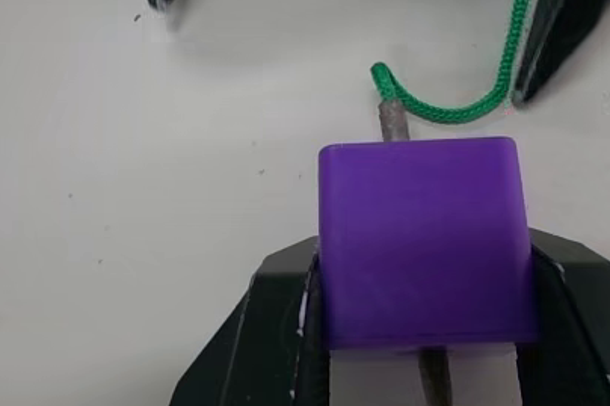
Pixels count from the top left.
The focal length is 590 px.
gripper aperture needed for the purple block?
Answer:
Around 1.1 inches, I'd say.
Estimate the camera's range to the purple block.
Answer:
Estimated at 3.1 inches.
